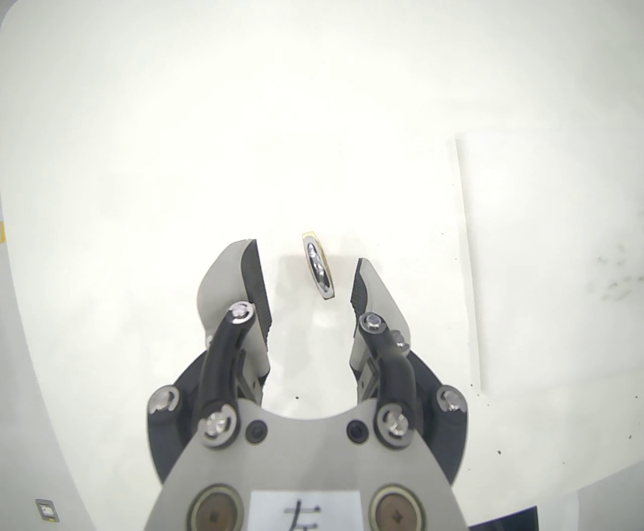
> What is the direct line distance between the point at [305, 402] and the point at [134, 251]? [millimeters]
183 mm.
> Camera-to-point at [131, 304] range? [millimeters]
192 mm.
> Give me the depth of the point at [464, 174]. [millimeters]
175 mm.
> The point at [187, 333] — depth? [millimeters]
190 mm.
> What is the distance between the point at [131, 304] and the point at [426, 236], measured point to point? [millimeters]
240 mm.
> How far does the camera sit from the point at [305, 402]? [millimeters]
188 mm.
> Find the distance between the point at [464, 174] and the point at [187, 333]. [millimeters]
246 mm.
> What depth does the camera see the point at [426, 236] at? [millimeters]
178 mm.
